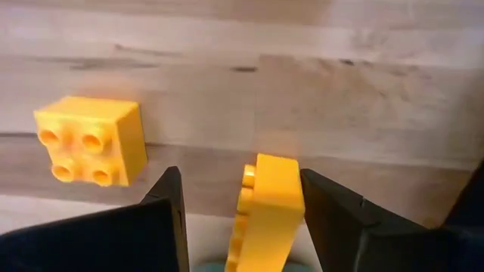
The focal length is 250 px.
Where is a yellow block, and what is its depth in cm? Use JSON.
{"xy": [89, 132], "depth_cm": 9.2}
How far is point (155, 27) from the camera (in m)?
0.093
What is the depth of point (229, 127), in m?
0.112
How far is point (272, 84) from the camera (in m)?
0.101
